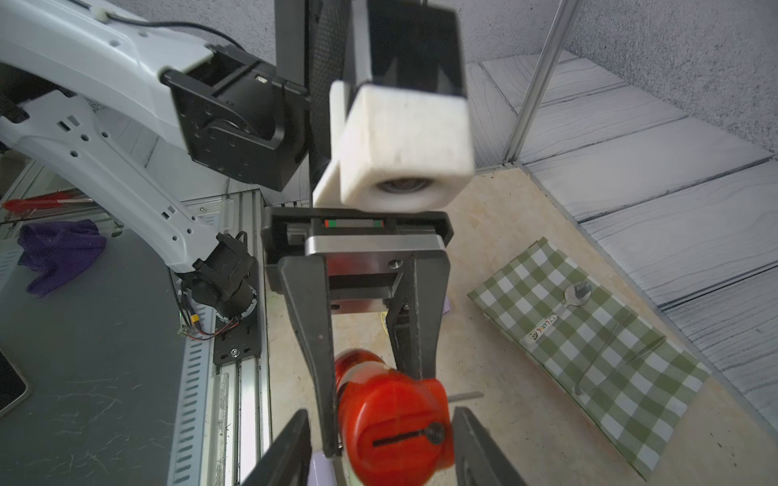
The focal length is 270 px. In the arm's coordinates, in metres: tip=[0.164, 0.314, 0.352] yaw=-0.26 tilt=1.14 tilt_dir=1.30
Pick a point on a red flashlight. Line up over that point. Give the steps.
Red flashlight: pixel (395, 440)
Spot straight below the gripper: (385, 414)
Offset right in the image ≈ 0.004 m
Offset up in the image ≈ -0.007 m
Image right, in the arm's axes = (cos(yaw), sin(yaw)) = (cos(-0.26), sin(-0.26)) = (0.966, -0.257)
Image up, in the arm's axes = (-sin(yaw), cos(yaw)) = (0.257, 0.966)
Move = offset right * image right + offset up * image up = 0.004 * (0.966, -0.257) + (-0.007) * (0.257, 0.966) = (0.002, -0.008) m
Goal = tip + move = (0.164, 0.314) + (0.002, -0.008) = (0.166, 0.306) m
Length of the move = sqrt(0.002^2 + (-0.008)^2) = 0.008 m
Lined up before moving (within 0.02 m)? 0.008 < 0.02, so yes
